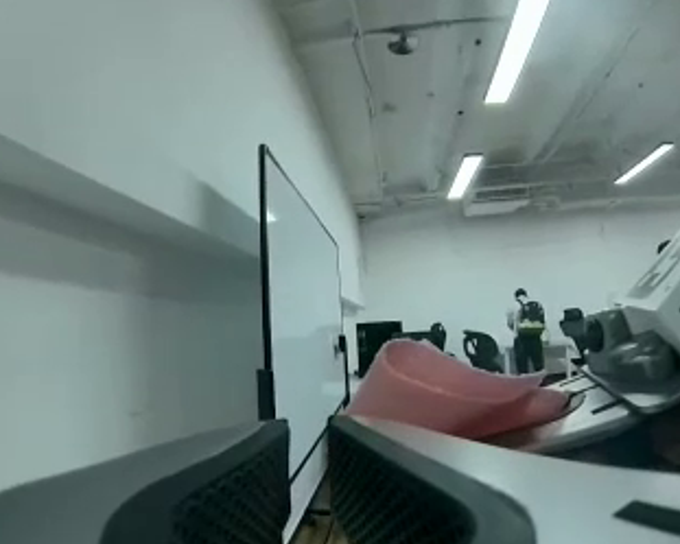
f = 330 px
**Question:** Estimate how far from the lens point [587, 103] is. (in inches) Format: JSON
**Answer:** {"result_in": 123.6}

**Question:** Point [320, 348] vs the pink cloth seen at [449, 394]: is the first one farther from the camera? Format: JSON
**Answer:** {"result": true}

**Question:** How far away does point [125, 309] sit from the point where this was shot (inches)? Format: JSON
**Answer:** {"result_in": 25.3}

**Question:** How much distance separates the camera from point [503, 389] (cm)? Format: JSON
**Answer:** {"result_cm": 13.2}

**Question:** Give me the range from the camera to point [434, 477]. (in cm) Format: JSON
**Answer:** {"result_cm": 7.2}

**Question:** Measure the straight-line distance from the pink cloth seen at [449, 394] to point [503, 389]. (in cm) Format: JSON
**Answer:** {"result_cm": 2.9}

